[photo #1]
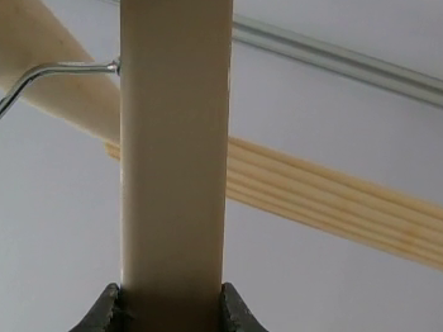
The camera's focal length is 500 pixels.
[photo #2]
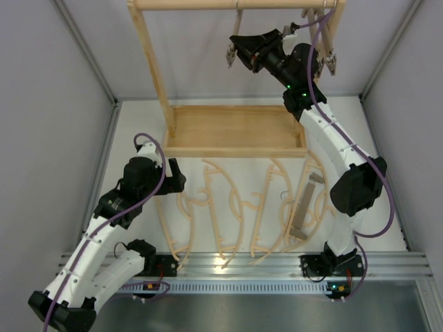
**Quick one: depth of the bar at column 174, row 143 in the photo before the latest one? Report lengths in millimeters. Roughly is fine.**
about 124 millimeters

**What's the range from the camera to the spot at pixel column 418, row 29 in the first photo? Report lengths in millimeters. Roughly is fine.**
about 606 millimeters

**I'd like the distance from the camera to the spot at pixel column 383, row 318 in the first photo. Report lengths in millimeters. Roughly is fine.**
about 725 millimeters

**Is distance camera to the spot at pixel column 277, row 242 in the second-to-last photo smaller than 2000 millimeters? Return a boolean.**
true

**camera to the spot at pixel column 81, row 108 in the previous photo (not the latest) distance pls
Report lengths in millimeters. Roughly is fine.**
about 216 millimeters

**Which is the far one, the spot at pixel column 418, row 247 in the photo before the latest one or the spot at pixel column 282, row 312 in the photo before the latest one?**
the spot at pixel column 282, row 312 in the photo before the latest one

